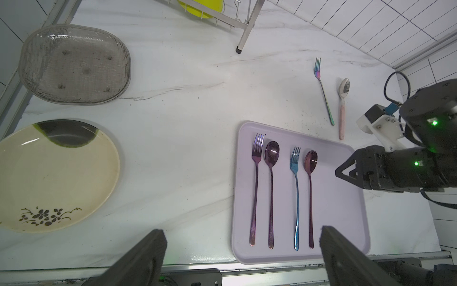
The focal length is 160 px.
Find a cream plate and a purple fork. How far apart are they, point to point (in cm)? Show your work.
Cream plate: pixel (61, 165), depth ≈ 24.2 cm
Purple fork: pixel (257, 145), depth ≈ 37.1 cm
Offset in the image plane ≈ 32.0 cm
Depth offset = 37.1 - 24.2 = 12.9 cm
Straight-line distance = √(offset in the image plane² + depth offset²) = √(32.0² + 12.9²) = 34.5 cm
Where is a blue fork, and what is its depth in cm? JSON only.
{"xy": [295, 154], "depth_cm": 40.6}
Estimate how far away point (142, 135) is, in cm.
29.5
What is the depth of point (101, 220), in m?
0.246
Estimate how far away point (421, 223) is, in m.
0.534
